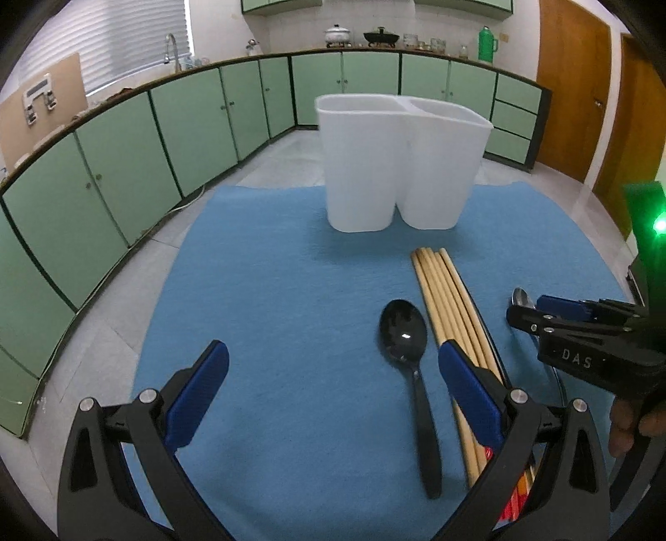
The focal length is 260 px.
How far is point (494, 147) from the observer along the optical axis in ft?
5.115

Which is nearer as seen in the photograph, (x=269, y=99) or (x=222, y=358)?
(x=222, y=358)

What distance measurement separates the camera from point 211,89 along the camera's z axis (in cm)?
107.5

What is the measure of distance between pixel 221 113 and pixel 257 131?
0.421 meters

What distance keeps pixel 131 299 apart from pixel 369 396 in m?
1.121

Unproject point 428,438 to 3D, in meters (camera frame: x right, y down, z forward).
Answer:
(0.055, 0.097, 0.120)

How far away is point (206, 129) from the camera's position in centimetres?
118.9

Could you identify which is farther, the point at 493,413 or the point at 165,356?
the point at 165,356

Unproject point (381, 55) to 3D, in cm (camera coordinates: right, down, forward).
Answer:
(35.4, -163.1, 138.1)

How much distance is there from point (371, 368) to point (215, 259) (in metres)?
0.178

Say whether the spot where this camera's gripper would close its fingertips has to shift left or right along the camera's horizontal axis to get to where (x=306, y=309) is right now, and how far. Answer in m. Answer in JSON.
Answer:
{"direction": "left", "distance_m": 0.022}

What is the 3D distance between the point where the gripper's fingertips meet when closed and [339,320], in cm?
5.5

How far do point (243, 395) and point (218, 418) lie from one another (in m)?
0.025

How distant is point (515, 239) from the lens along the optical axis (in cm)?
23.9

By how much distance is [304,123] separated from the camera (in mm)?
2074

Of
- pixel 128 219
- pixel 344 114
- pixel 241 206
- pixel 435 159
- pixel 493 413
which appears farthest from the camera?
pixel 128 219

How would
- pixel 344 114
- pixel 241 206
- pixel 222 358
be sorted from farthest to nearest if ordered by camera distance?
1. pixel 241 206
2. pixel 344 114
3. pixel 222 358

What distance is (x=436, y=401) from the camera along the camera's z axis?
0.460 ft

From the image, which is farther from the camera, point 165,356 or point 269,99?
point 269,99

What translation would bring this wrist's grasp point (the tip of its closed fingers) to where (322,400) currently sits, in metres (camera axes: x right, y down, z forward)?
(-0.007, 0.045, 0.017)

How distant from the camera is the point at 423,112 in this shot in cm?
16.1

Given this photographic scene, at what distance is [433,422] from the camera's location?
0.127 m

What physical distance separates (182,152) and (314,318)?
1.413 meters

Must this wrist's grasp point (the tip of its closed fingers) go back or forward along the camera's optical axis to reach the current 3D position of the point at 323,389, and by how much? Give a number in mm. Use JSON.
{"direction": "forward", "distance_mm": 21}

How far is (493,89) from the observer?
122.4 centimetres

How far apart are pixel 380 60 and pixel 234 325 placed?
2.100 meters

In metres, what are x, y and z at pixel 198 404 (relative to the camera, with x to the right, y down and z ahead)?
(-0.051, 0.049, 0.077)
